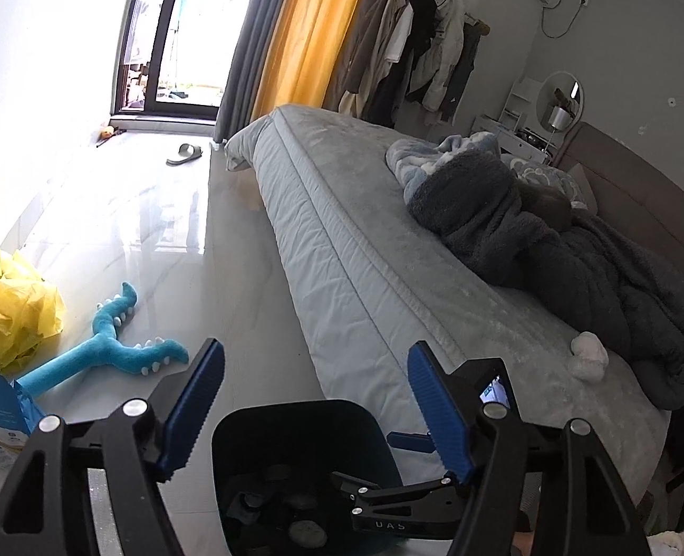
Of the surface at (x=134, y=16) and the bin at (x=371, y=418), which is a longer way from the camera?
the surface at (x=134, y=16)
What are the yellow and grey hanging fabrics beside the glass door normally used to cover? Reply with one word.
Windows
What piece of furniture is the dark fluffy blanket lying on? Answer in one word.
Bed
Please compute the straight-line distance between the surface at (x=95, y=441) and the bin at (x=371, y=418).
39.5 cm
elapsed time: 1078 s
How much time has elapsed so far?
The elapsed time is 1078 seconds.
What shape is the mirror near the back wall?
The mirror is round.
